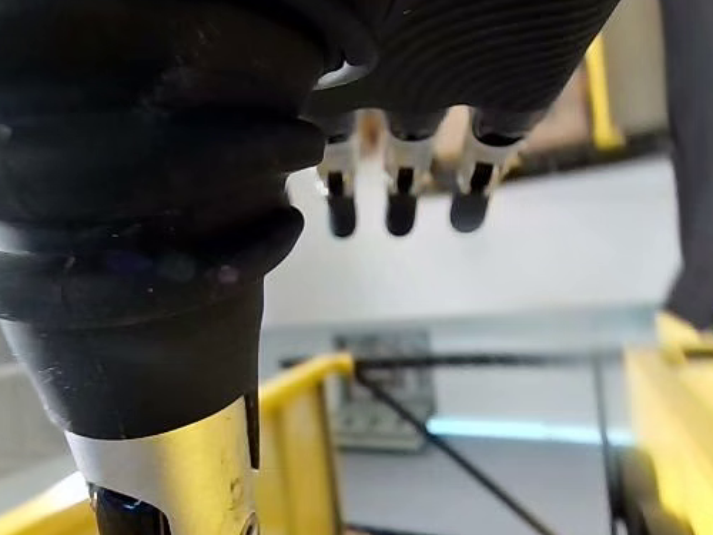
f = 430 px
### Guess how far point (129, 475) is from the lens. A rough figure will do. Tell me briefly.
Looks like 8 centimetres.

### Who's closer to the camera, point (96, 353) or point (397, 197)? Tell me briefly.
I'd say point (96, 353).

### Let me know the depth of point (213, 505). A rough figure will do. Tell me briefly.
About 9 centimetres from the camera.

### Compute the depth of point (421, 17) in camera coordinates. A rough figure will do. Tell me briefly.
8 centimetres, roughly.

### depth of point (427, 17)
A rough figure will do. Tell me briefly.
It's about 8 centimetres away.

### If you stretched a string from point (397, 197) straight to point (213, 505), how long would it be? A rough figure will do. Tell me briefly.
Around 12 centimetres, point to point.

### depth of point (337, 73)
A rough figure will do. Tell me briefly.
8 centimetres from the camera.

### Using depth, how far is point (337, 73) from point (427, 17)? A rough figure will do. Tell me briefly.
Estimated: 2 centimetres.

